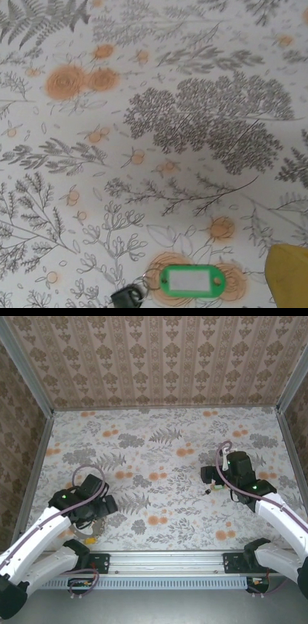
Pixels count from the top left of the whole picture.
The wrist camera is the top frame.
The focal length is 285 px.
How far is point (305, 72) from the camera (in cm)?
27.3
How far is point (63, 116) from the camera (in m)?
0.294
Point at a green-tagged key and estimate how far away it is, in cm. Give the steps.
Location: (191, 280)
Endpoints: (160, 281), (225, 281)
Size in pixels = 225 − 160 = 65 px
Actual size ≈ 4.9 cm
Distance from the camera = focal length × actual size ÷ size in pixels = 285 × 4.9 ÷ 65 = 21.5 cm
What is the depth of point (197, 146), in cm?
26.0
